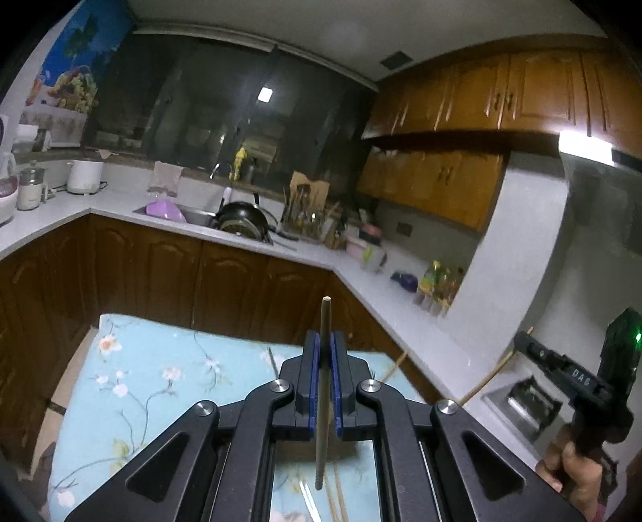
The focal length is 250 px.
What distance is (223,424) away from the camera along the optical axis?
0.205 ft

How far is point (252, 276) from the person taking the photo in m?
1.166

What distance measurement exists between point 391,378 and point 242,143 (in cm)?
164.5

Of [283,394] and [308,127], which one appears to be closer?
[283,394]

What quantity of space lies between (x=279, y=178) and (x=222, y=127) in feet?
1.884

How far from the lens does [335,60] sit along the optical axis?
1332 millimetres

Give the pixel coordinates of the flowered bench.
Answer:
(141, 385)

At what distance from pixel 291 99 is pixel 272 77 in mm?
239

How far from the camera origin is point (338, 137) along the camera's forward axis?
1.620 meters

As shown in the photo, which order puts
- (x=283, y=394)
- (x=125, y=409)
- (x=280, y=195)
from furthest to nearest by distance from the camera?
(x=280, y=195)
(x=125, y=409)
(x=283, y=394)

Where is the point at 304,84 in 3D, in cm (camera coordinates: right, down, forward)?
(-14.4, -136.2, 143.9)

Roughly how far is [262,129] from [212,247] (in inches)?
38.35

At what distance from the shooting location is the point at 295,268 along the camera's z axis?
3.916ft

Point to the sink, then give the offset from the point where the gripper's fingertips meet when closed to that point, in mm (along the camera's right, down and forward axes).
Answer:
(193, 215), offset (-816, -407, 1269)

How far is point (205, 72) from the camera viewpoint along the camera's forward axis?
4.153ft

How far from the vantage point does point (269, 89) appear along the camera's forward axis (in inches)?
55.71

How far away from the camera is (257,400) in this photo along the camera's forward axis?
0.233 ft

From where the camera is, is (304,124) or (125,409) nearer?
(125,409)

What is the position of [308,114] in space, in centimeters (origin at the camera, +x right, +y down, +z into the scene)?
(-11.6, -112.4, 152.6)
